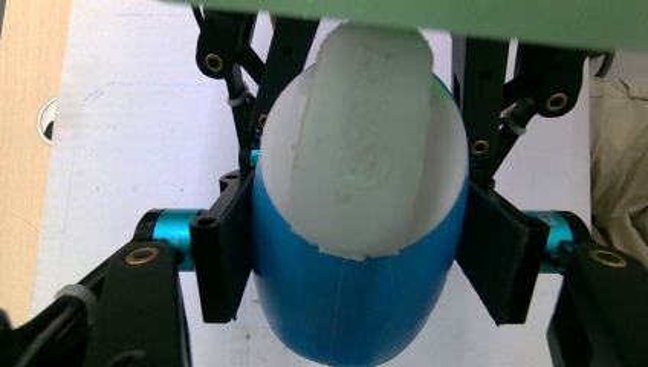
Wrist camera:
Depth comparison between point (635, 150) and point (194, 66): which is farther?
point (635, 150)
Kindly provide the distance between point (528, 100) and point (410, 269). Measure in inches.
3.0
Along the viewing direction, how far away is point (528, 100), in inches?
4.3
